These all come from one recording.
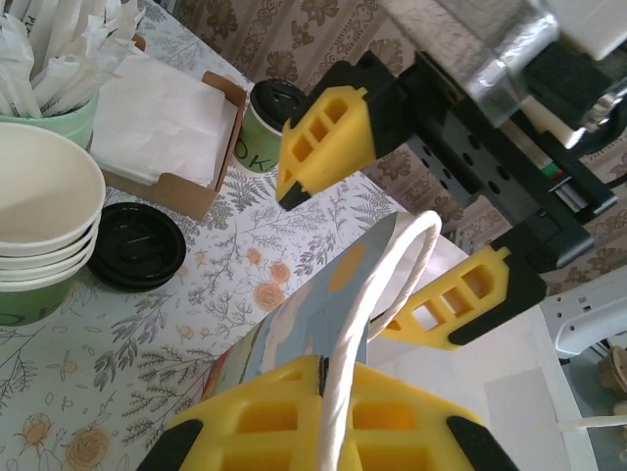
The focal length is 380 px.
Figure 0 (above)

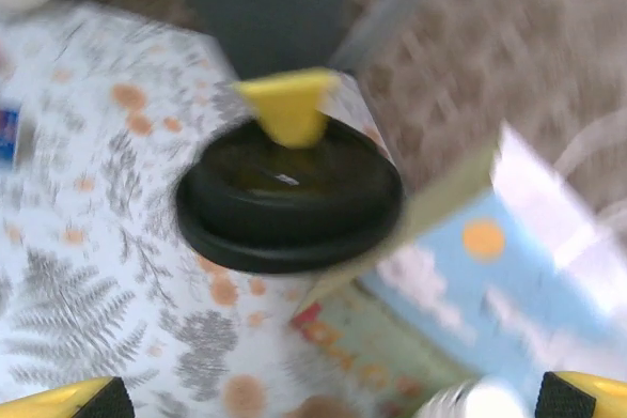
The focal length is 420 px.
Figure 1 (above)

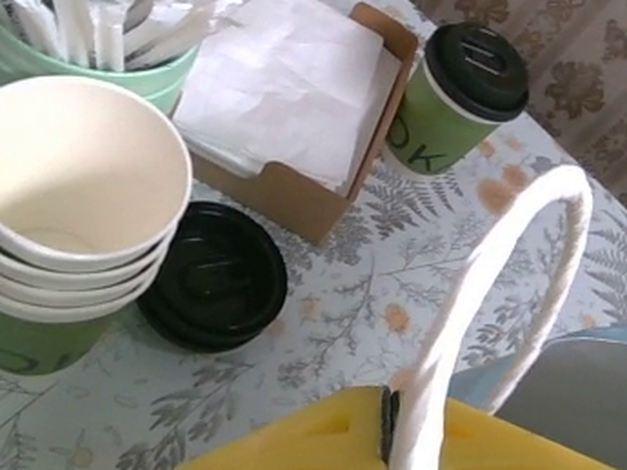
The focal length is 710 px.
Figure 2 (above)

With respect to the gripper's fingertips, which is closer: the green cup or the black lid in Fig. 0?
The black lid.
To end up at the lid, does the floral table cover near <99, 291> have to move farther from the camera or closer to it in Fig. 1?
Closer.
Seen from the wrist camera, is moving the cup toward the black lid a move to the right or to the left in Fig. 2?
Right.
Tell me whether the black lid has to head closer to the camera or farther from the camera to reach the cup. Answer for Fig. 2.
Closer.
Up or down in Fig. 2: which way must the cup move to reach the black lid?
Up.
